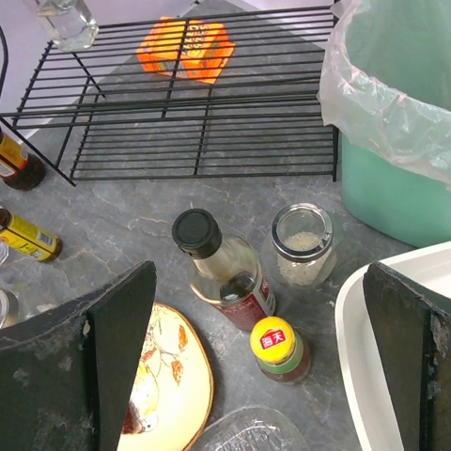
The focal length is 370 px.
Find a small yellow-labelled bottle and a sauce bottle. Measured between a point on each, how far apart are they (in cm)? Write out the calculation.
Small yellow-labelled bottle: pixel (5, 225), depth ≈ 46.0 cm
Sauce bottle: pixel (228, 281), depth ≈ 30.4 cm
Offset in the image plane ≈ 30.1 cm
Depth offset = 46.0 - 30.4 = 15.6 cm
Straight-line distance = √(offset in the image plane² + depth offset²) = √(30.1² + 15.6²) = 33.9 cm
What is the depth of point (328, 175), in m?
0.544
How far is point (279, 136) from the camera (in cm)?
58.6
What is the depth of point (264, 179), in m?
0.557
